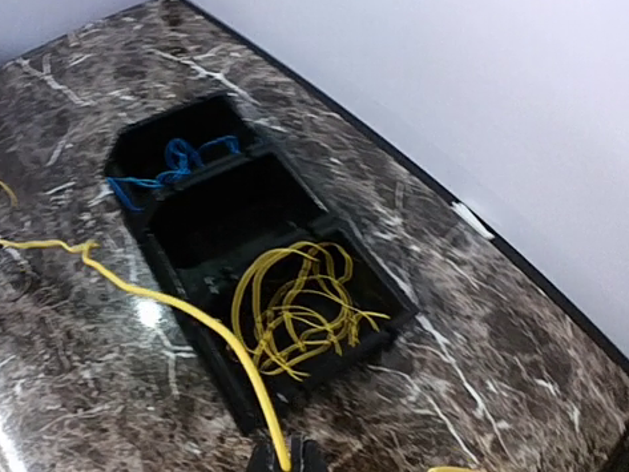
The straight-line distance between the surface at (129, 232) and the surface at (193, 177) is 12.0 centimetres.
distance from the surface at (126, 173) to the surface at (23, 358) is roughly 25.3 centimetres
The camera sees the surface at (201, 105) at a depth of 53.0 centimetres.
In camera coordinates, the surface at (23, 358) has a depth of 39.9 centimetres.
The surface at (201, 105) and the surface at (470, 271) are 37.7 centimetres apart.
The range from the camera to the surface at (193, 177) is 45.2 centimetres.
